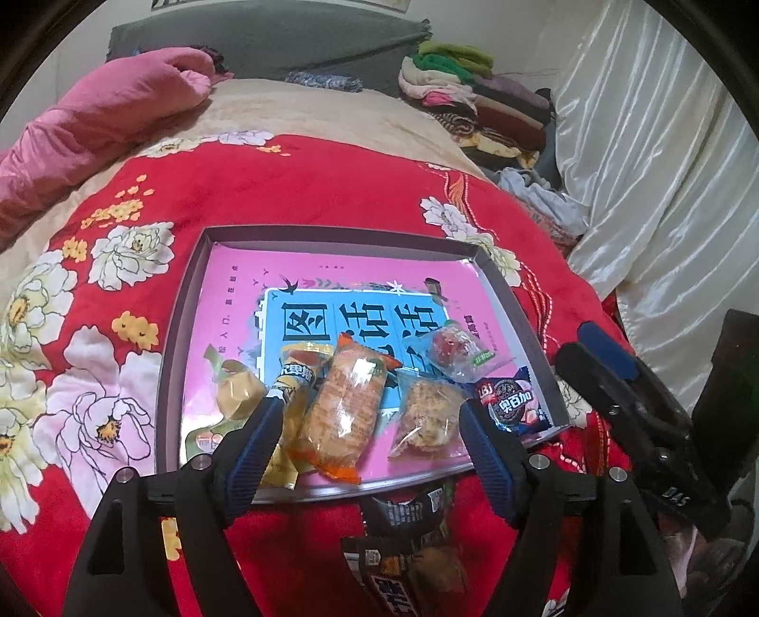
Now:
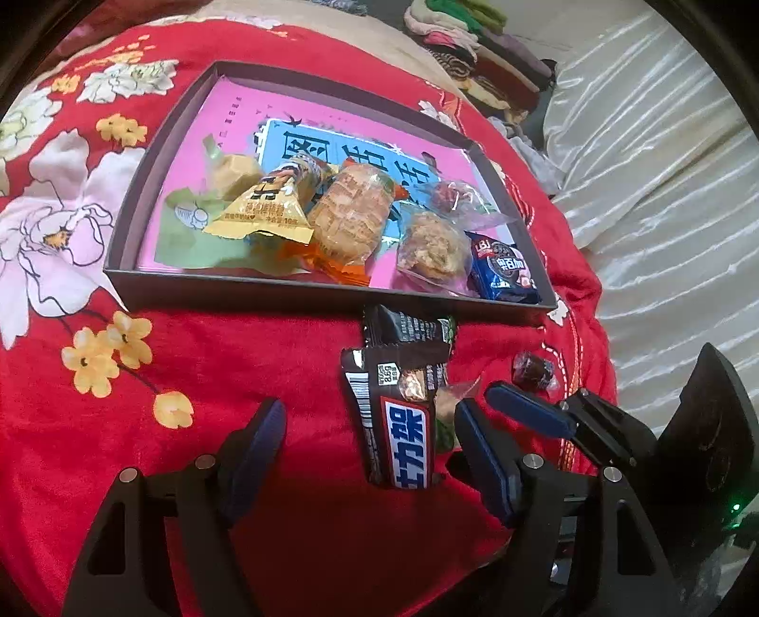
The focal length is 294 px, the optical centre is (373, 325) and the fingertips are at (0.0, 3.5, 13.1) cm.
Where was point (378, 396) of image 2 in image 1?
[366, 572]
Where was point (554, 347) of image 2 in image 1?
[573, 456]
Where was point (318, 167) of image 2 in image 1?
[309, 368]
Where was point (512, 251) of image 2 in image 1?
[517, 385]
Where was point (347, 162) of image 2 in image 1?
[341, 339]
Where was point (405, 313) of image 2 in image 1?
[393, 502]
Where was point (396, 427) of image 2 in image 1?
[382, 588]
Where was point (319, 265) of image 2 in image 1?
[317, 468]
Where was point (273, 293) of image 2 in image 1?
[279, 507]
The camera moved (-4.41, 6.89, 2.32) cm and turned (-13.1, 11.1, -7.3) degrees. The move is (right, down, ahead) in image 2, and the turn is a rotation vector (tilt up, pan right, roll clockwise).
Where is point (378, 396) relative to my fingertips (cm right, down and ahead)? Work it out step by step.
Same point in image 1: (366, 572)
Lens distortion: too large to triangulate
Estimated depth ≈ 11.0 cm
Right of the camera = (x - centre x) · depth / focal length = (378 - 373) · 11.0 / 294 = 0.2 cm
Down from the camera = (y - centre y) · depth / focal length = (396 - 325) · 11.0 / 294 = 2.7 cm
From the fingertips = (right, down, depth) - fingertips = (0.2, 2.7, 11.0) - (0.0, 3.5, 13.1) = (0.2, -0.8, -2.1) cm
Would closing now pinch that exact spot? maybe
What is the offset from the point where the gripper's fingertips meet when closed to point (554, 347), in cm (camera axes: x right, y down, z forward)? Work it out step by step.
Same point in image 1: (573, 456)
Lens distortion: too large to triangulate
Estimated depth ≈ 24.4 cm
Right of the camera ≈ 17.5 cm
Down from the camera ≈ 2.2 cm
From the fingertips = (right, down, depth) - fingertips = (17.5, 2.2, 24.4) - (0.0, 3.5, 13.1) = (17.5, -1.3, 11.3) cm
Would closing now pinch that exact spot? no
